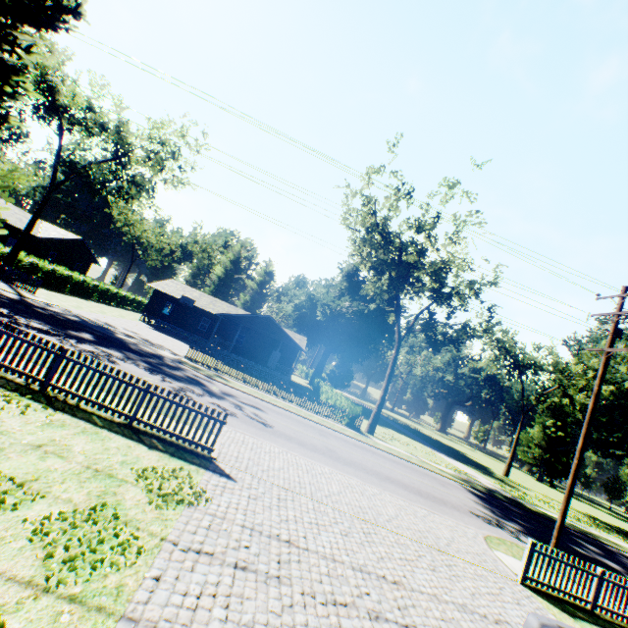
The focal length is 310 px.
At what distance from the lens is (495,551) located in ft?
36.2

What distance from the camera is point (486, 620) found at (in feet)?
22.5

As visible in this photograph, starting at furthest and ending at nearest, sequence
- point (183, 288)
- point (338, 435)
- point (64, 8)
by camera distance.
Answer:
point (183, 288) > point (338, 435) > point (64, 8)

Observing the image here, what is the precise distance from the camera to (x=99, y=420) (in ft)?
27.5

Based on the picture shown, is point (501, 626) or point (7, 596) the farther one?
point (501, 626)

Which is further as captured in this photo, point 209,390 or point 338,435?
point 338,435

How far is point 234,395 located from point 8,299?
14.3 metres

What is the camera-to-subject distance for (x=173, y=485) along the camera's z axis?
686 centimetres

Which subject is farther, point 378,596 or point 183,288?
point 183,288

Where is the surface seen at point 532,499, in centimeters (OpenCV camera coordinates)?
(2081, 1772, 2992)

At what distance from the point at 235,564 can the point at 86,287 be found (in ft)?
141

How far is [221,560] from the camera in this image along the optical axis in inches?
207

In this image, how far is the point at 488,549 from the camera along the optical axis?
435 inches

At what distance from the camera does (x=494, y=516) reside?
54.6 ft

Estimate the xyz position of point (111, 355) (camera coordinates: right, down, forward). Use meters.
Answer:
(-10.16, 2.09, 15.74)

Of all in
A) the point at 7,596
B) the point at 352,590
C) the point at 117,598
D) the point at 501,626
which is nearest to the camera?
the point at 7,596

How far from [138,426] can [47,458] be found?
293 cm

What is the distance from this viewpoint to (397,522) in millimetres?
10109

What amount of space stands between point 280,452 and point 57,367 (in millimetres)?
7665

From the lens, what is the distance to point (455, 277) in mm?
32125

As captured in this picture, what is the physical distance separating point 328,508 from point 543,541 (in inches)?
569

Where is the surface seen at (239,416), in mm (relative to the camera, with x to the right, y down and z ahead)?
(-3469, 4801, 14703)

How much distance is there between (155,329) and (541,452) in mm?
71293
